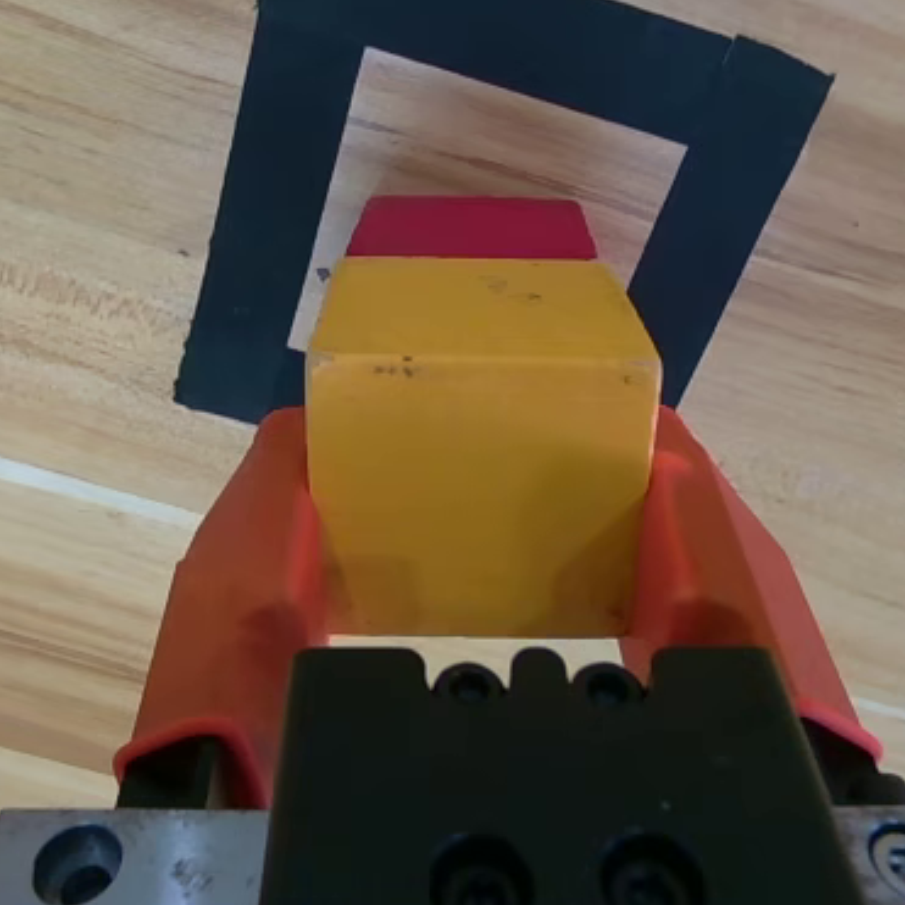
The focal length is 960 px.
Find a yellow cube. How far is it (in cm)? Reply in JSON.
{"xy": [481, 396], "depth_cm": 11.0}
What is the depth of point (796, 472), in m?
0.207
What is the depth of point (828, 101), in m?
0.173
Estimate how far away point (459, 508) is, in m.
0.116
